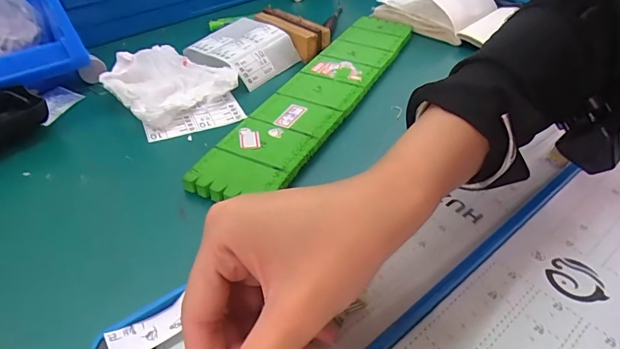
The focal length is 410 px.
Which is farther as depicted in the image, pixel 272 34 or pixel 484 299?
pixel 272 34

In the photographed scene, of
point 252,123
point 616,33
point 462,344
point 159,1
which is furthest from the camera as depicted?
point 159,1

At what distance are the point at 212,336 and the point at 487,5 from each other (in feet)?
1.804

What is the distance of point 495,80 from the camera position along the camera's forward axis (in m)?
0.220

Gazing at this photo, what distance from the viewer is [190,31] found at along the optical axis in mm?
542

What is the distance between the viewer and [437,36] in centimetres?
49.2

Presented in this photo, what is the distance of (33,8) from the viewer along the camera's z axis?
0.383m

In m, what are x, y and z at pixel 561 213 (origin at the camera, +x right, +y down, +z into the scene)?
(0.166, 0.025, 0.271)

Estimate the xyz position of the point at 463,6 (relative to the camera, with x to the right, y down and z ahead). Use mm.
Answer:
(197, -215, 520)

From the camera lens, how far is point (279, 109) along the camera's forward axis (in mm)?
354

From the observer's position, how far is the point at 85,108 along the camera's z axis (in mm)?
377

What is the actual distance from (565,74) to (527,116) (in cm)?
4.5

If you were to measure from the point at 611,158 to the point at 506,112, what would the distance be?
0.344ft

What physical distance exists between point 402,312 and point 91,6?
455 millimetres

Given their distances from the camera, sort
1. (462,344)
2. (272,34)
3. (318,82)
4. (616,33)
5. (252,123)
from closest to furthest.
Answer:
(462,344) → (616,33) → (252,123) → (318,82) → (272,34)

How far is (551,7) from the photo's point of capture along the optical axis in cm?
25.9

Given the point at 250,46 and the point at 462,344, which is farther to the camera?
the point at 250,46

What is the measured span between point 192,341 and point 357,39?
389 mm

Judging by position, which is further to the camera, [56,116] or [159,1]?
[159,1]

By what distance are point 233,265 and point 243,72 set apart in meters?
0.266

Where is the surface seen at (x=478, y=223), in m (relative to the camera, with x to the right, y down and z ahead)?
(0.109, 0.031, 0.267)

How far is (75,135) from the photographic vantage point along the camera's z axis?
13.51 inches

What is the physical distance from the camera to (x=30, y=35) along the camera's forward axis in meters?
0.383
